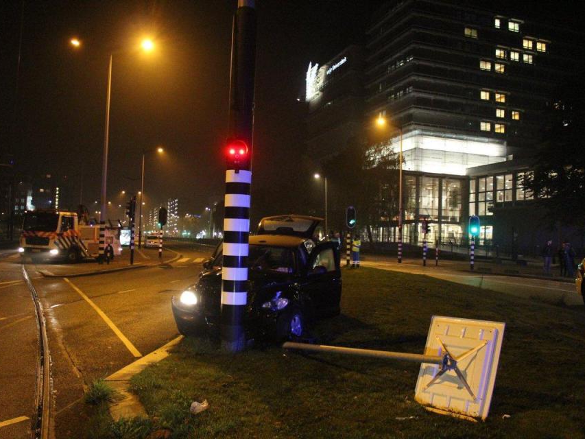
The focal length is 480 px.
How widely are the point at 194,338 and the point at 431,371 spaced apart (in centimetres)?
381

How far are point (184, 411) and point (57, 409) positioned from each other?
141 cm

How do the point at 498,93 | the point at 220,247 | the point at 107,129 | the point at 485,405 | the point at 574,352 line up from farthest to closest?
the point at 498,93, the point at 107,129, the point at 220,247, the point at 574,352, the point at 485,405

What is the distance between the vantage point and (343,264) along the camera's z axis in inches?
976

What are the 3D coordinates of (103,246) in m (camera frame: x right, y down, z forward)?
(-9.08, 1.30, 23.00)

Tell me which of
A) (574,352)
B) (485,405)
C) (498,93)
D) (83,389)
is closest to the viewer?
(485,405)

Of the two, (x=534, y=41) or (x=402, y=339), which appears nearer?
(x=402, y=339)

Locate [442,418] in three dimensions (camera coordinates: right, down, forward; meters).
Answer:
(1.30, 1.72, 4.17)

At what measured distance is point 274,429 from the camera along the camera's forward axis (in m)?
3.94

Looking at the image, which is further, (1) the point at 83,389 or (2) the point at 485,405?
(1) the point at 83,389

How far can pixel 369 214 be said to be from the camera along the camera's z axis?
48994mm

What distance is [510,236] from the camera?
49713 mm

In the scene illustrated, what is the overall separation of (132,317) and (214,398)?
5.58 meters

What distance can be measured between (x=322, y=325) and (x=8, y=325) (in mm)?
5561

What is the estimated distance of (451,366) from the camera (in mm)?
4340

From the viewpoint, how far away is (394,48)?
71857mm

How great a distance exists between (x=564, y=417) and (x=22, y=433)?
4.64m

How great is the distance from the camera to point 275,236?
29.5ft

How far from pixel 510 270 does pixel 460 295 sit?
59.9ft

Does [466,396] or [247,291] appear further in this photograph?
[247,291]

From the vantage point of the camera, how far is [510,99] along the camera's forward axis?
72.2 metres

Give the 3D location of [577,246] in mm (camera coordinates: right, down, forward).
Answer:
(25574, 2433, 43434)

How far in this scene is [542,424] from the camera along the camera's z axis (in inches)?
159
